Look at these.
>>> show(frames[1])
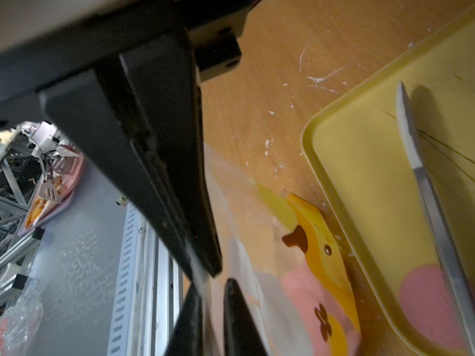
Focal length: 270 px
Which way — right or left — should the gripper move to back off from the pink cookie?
left
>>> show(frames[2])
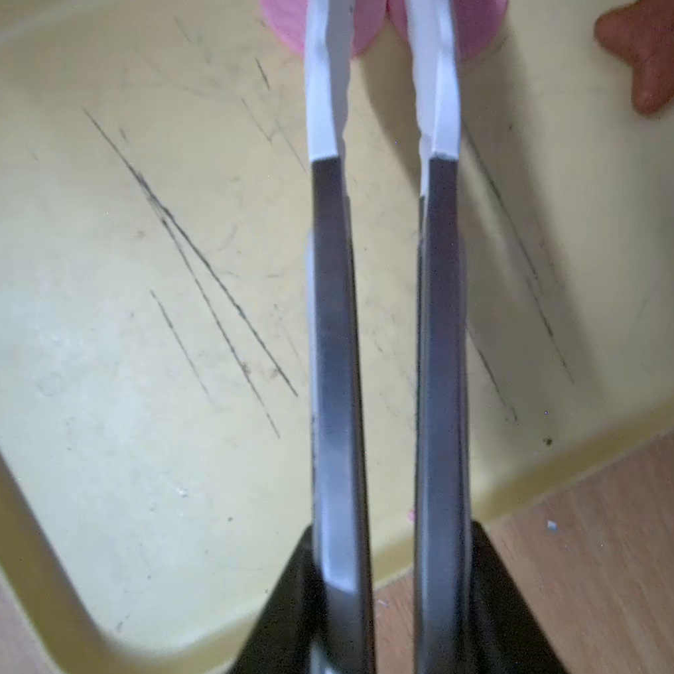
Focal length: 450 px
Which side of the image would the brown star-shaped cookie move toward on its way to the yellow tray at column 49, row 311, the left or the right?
left
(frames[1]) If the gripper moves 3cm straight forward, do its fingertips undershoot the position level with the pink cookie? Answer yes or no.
yes
